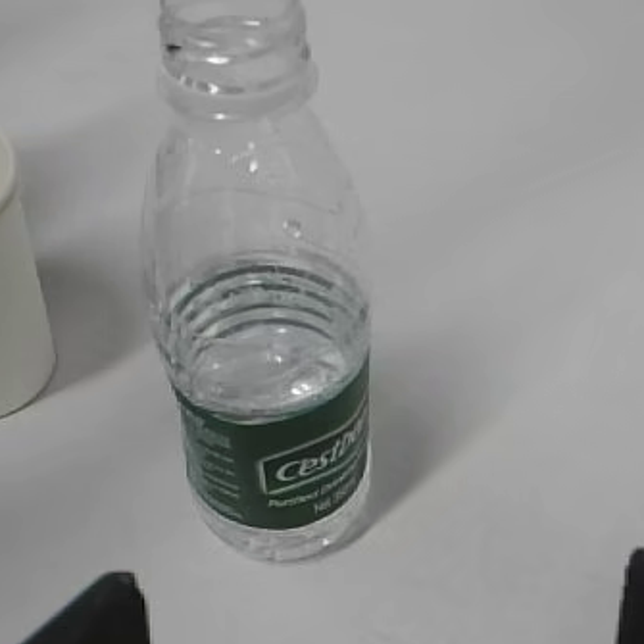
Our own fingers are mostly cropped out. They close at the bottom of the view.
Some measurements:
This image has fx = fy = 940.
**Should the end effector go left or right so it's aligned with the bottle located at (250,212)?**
Left.

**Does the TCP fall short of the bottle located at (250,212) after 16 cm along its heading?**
No.

